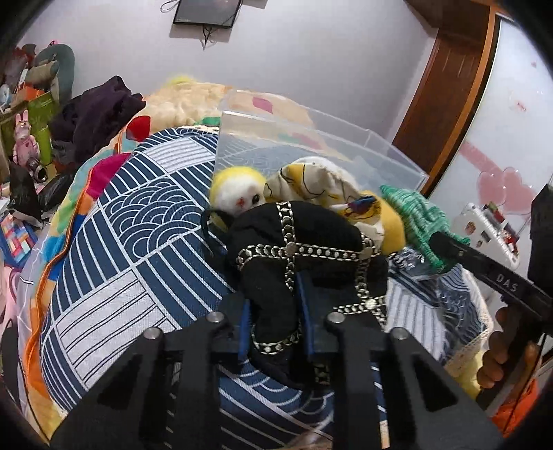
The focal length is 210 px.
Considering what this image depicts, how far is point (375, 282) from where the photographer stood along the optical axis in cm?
12.2

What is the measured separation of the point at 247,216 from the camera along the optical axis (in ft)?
0.39

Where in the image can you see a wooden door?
(446, 93)

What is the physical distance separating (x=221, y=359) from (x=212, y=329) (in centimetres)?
1.2

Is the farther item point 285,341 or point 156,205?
point 156,205

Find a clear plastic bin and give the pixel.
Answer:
(311, 138)

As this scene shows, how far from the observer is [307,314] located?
0.270 ft

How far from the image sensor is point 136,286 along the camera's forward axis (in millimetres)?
103

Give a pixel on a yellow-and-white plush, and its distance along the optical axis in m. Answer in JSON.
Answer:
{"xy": [238, 190], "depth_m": 0.136}

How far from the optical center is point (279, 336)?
0.288 ft

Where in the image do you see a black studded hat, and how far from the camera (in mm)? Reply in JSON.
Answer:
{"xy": [301, 239], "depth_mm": 117}

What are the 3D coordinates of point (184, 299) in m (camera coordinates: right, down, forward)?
(-0.054, 0.044, 0.110)

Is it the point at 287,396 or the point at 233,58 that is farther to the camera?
the point at 233,58

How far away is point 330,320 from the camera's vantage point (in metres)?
0.07

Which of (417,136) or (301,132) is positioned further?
(417,136)

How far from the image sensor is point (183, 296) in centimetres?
11.1

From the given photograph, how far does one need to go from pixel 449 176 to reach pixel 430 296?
4.248 feet

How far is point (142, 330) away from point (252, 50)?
1618mm

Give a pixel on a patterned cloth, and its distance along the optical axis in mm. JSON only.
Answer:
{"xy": [311, 183], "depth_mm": 125}

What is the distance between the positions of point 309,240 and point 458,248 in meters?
0.14

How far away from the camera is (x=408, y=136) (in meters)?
1.78

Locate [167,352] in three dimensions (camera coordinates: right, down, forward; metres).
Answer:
(-0.040, 0.047, 0.060)
